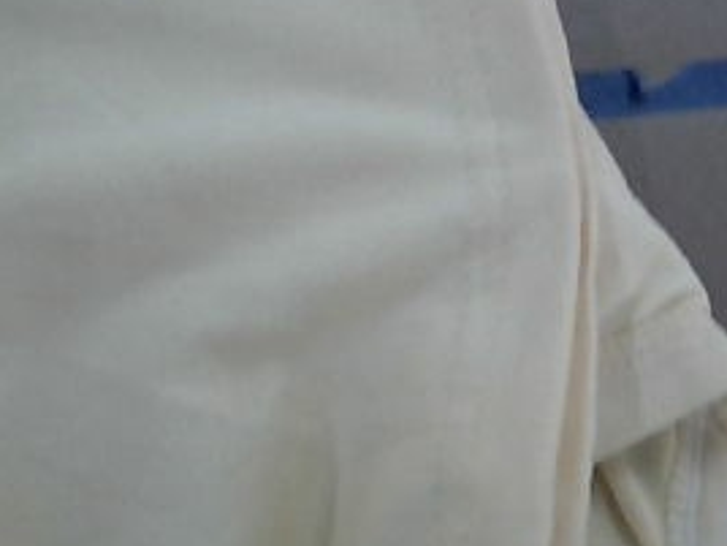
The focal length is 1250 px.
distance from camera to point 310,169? approximately 22.1 cm
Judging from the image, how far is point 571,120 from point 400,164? approximately 3.2 cm
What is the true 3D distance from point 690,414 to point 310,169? approximately 7.9 cm
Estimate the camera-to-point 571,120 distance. approximately 22.3 cm
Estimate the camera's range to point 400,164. approximately 22.2 cm
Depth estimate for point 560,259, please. approximately 21.6 cm
